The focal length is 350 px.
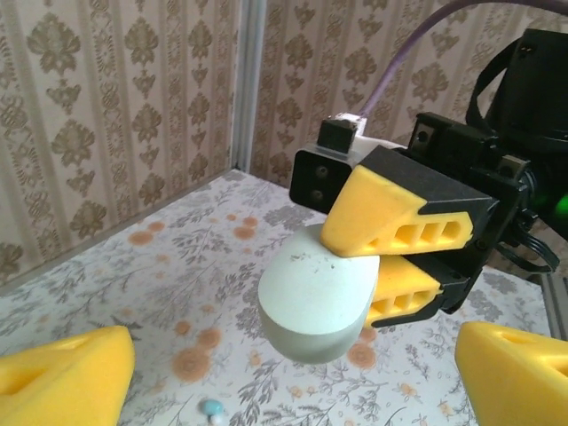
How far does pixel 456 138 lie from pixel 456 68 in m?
0.550

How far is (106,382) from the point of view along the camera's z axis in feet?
0.270

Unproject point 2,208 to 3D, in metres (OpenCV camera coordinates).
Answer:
(-0.381, -0.007, 0.457)

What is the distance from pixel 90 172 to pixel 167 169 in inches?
6.87

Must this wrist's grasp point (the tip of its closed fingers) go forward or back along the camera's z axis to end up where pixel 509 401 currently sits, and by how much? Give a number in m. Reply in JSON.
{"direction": "back", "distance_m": 0.020}

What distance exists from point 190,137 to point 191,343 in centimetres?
45.9

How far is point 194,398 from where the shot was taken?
381 mm

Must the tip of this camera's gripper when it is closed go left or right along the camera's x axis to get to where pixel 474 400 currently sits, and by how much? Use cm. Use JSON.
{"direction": "right", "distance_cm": 4.6}

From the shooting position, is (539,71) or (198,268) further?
(198,268)

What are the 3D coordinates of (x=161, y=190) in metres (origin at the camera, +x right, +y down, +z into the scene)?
(-0.262, -0.049, 0.723)

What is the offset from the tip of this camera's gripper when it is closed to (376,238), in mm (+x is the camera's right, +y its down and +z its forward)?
(33, -25, 39)

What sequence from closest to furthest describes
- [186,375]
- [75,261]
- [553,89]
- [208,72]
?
[553,89], [186,375], [75,261], [208,72]

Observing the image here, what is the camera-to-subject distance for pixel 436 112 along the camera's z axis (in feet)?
2.188

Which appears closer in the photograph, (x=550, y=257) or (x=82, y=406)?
(x=82, y=406)

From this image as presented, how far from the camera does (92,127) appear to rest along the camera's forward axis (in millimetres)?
533

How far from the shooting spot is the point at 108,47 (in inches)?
20.09

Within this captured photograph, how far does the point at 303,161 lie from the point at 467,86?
544 millimetres

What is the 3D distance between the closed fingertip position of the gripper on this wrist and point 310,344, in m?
0.025

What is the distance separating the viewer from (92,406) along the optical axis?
0.077 meters

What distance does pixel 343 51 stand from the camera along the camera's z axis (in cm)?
70.2

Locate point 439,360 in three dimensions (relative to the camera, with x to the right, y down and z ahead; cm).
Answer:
(21.0, 20.3, 47.2)

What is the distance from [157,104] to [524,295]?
0.754 metres

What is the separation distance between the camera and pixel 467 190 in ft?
0.472

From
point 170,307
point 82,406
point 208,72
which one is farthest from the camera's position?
point 208,72

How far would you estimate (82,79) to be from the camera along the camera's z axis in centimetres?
49.4

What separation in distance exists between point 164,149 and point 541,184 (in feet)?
2.070

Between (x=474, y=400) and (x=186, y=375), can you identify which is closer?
(x=474, y=400)
